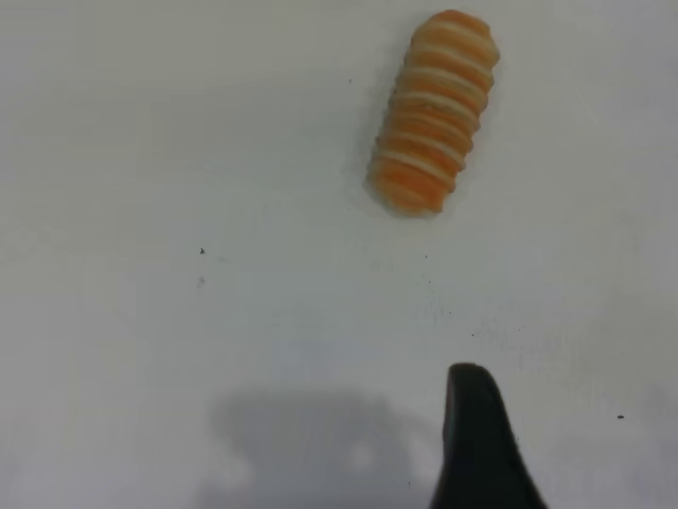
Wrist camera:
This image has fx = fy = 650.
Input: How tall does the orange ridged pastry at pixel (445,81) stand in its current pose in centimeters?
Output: 4.2 centimeters
